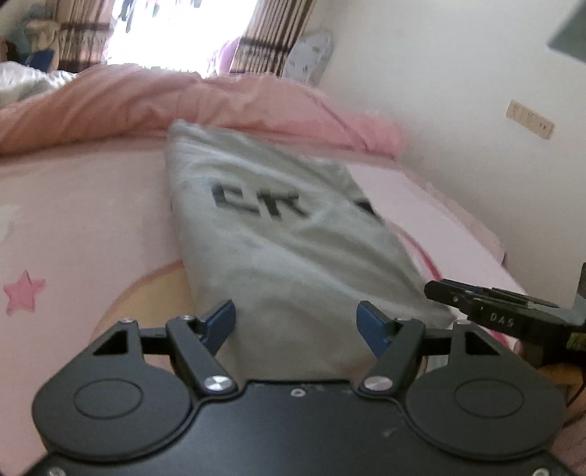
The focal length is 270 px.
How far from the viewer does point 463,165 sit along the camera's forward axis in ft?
3.923

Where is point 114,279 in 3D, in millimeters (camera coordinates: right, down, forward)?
(-172, 38, 207)

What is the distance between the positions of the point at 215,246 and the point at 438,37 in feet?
5.905

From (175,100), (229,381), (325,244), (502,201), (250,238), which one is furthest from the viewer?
(502,201)

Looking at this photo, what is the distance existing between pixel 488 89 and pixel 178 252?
5.059 feet

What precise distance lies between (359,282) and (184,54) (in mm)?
3023

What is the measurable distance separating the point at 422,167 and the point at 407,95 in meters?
0.482

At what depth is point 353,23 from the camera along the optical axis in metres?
1.671

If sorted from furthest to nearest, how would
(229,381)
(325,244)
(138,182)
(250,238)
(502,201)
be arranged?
(502,201) > (138,182) > (325,244) > (250,238) > (229,381)

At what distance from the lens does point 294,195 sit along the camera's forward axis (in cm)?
31.5

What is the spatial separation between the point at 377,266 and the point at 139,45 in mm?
3198

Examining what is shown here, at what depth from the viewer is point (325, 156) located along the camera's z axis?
69.0 cm

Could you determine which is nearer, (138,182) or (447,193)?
(138,182)

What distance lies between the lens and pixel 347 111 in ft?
2.719

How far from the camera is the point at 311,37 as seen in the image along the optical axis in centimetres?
189.9

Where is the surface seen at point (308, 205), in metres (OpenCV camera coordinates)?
(0.011, -0.038, 0.308)

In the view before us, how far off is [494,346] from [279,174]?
30.8 cm

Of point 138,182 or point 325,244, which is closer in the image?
point 325,244

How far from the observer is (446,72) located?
3.831 feet

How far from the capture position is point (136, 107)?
473 millimetres

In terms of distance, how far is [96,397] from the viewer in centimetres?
4.3

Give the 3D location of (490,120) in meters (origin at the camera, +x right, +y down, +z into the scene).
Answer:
(0.969, -0.602, 1.016)

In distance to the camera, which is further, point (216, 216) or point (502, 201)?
point (502, 201)
